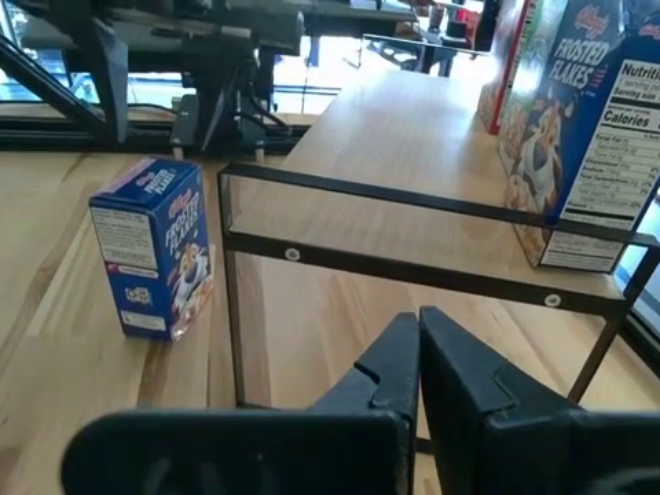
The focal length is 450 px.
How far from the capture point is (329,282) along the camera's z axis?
0.43 m

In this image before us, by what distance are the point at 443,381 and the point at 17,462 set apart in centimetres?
29.9

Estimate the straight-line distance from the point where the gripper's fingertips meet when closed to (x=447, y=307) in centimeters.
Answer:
31.5

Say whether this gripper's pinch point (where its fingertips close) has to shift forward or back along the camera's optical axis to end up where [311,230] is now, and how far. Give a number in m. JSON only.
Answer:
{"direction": "forward", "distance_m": 0.123}

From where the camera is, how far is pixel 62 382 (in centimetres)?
32.3

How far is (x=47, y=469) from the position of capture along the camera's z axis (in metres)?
0.27

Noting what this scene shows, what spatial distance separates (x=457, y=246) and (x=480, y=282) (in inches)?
0.98

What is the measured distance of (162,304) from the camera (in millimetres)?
332

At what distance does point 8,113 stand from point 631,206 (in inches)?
29.89

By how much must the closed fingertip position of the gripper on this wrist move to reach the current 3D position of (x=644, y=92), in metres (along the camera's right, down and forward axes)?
(0.100, -0.079, 0.054)

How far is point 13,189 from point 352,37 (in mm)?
801

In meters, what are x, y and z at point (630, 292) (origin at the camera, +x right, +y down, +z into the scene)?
(0.142, 0.021, 0.196)

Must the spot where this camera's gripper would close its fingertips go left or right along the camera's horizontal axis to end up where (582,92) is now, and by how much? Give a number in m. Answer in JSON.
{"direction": "right", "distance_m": 0.084}

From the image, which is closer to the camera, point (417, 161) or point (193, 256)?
point (417, 161)

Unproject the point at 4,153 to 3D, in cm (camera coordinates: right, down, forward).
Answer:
(-40.3, -11.7, 60.1)

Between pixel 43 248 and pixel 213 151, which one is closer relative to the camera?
pixel 43 248

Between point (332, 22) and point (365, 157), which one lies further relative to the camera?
point (332, 22)

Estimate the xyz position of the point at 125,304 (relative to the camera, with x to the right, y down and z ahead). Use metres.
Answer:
(-0.146, 0.041, 0.338)

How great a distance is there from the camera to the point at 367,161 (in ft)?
1.02

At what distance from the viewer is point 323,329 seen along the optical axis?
0.38 meters

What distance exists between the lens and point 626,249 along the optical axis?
7.85 inches

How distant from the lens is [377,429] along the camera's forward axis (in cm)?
3.5

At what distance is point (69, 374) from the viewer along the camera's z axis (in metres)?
0.33

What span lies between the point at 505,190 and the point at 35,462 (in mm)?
330

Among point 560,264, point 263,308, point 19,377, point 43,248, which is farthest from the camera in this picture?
point 43,248

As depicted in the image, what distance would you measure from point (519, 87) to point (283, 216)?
0.20m

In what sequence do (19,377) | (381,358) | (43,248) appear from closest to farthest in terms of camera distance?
(381,358)
(19,377)
(43,248)
